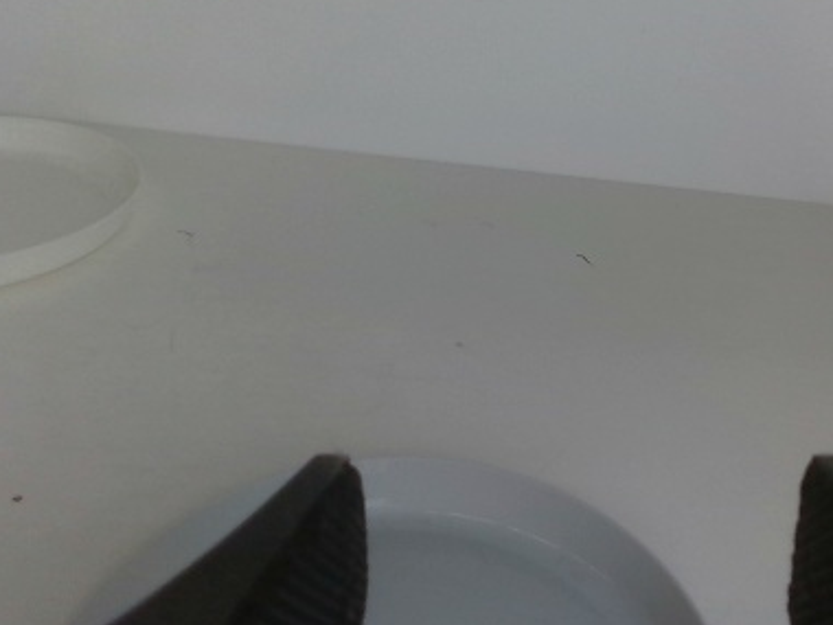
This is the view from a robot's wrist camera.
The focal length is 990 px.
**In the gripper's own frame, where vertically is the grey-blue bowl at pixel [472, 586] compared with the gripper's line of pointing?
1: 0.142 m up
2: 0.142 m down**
2

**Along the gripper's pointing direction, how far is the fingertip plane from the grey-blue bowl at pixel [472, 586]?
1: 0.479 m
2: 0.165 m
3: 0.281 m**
2

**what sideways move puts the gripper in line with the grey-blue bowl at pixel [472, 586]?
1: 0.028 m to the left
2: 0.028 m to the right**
1

